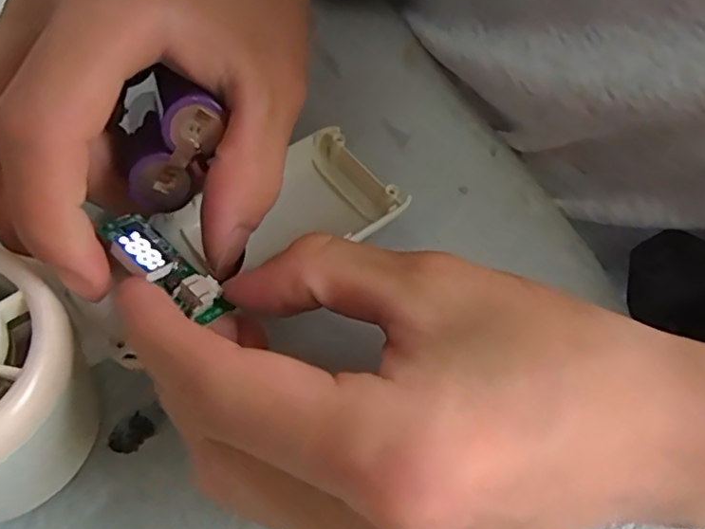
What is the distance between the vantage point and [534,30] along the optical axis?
0.683 ft

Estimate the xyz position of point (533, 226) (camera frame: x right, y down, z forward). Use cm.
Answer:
(6.7, -1.4, 21.4)

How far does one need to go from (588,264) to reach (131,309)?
0.519 ft

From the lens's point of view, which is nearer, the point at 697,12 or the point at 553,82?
the point at 697,12

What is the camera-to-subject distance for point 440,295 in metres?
0.124

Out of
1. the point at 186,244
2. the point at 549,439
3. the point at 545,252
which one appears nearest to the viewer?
the point at 549,439

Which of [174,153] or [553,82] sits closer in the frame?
[174,153]

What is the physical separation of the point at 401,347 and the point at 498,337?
19 millimetres

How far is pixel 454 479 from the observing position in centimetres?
9.3

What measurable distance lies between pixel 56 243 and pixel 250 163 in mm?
52

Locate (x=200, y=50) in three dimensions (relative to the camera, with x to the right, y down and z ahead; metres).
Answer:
(-0.038, -0.054, 0.142)

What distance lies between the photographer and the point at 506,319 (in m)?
0.119

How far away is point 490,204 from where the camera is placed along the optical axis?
0.216 m

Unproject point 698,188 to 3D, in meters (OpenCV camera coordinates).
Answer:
(0.107, -0.024, 0.181)

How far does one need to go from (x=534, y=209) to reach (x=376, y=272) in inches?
4.33

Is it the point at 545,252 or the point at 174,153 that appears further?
the point at 545,252

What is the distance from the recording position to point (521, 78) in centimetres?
20.1

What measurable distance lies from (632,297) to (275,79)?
0.140 m

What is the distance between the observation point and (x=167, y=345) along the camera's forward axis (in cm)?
11.3

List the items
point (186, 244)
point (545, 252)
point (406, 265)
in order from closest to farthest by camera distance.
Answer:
point (406, 265) < point (186, 244) < point (545, 252)

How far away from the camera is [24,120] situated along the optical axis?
0.361ft

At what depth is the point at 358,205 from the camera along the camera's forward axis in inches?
8.04
